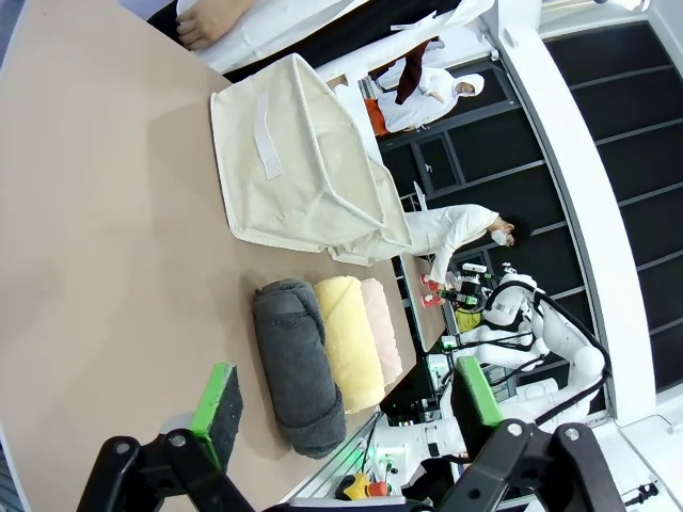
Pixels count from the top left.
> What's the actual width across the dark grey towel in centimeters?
7.4 centimeters.
